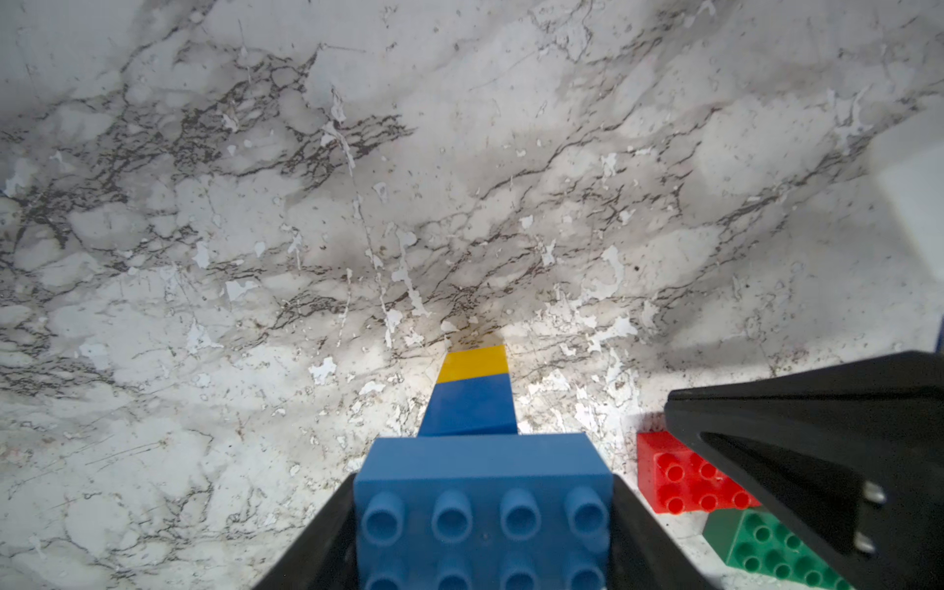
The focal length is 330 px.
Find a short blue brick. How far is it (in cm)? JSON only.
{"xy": [483, 513], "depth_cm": 7.8}
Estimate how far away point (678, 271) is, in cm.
17.0
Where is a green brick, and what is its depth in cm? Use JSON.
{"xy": [755, 545], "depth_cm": 16.2}
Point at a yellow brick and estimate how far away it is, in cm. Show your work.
Location: (483, 361)
Edges: (441, 368), (505, 358)
Size in the image = √((505 − 441)² + (368 − 358)²) = 65 px
Physical size ≈ 3.0 cm
Distance = focal length × physical size ÷ size in the image = 330 × 3.0 ÷ 65 = 15.2 cm
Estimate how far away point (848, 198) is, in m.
0.164
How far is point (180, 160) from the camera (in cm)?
16.7
